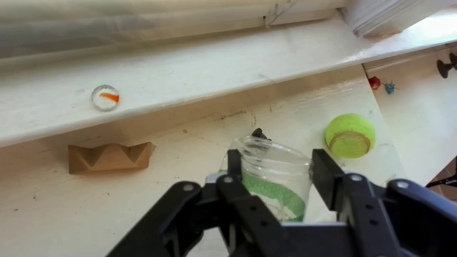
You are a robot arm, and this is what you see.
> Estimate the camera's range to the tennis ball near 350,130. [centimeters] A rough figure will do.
The depth is 34 cm.
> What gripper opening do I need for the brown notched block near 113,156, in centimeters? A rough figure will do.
roughly 2 cm
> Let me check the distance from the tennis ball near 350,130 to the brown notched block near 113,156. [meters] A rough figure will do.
My estimate is 0.28 m.
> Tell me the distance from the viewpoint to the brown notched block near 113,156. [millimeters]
Around 224 mm.
